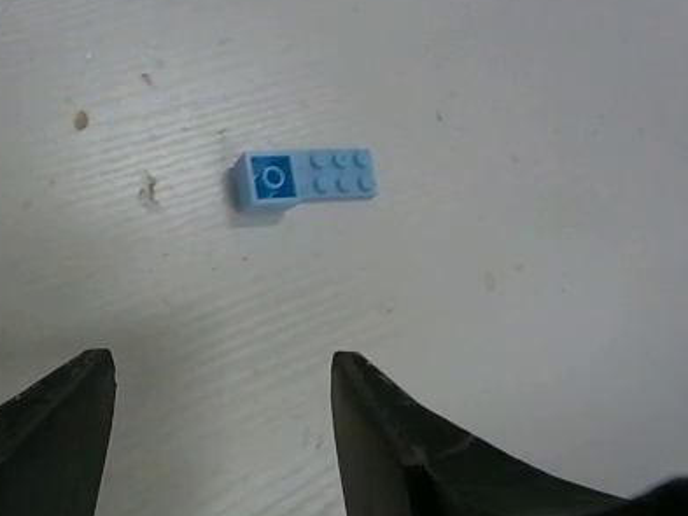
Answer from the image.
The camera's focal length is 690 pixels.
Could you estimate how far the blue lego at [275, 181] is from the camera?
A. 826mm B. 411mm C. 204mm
C. 204mm
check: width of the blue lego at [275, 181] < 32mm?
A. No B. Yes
B. Yes
